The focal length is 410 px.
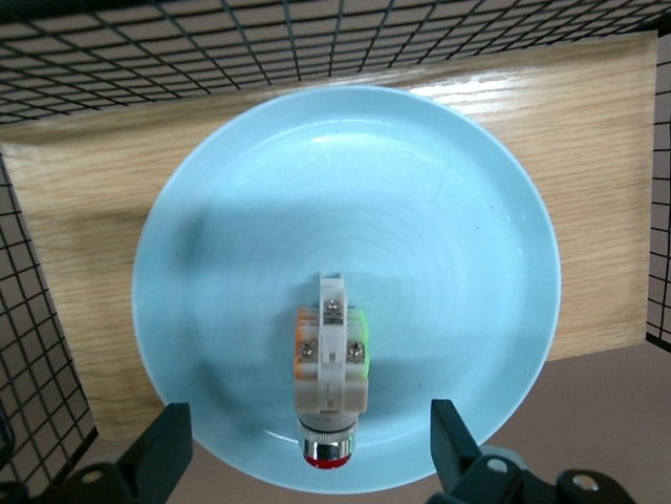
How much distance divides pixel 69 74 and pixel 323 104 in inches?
3.33

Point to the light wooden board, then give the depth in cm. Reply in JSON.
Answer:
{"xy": [598, 138], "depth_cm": 18.7}

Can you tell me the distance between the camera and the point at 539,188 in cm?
19.0

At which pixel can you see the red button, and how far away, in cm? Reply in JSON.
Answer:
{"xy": [327, 372], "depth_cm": 15.9}

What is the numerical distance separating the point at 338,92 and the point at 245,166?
49 millimetres

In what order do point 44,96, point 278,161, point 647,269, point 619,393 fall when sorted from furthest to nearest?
point 619,393 > point 647,269 > point 278,161 > point 44,96

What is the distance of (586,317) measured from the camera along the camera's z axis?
0.208 metres

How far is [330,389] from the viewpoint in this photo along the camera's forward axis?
16.1 cm

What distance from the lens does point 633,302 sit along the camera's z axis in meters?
0.209

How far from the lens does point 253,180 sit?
0.174 m

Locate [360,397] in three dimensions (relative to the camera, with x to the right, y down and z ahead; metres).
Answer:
(0.009, 0.056, 0.163)

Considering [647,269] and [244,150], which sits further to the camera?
[647,269]

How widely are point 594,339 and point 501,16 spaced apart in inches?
6.64

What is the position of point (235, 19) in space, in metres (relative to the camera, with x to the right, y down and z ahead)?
(-0.024, -0.055, 0.094)

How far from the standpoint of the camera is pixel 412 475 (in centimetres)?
19.7

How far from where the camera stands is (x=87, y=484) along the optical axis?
0.100 m

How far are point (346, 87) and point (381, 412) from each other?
15.4 cm

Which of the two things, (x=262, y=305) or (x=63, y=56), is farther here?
(x=262, y=305)

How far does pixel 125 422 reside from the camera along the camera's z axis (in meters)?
0.200
